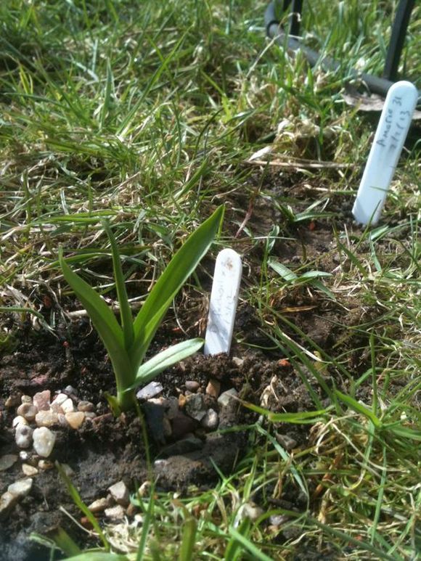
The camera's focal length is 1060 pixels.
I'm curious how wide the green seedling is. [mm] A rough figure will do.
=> 82 millimeters
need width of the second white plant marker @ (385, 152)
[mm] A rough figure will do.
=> 18 millimeters
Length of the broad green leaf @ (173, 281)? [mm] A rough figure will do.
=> 92 millimeters
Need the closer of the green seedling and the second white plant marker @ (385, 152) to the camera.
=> the green seedling
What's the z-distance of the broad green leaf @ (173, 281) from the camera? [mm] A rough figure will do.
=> 563 millimeters
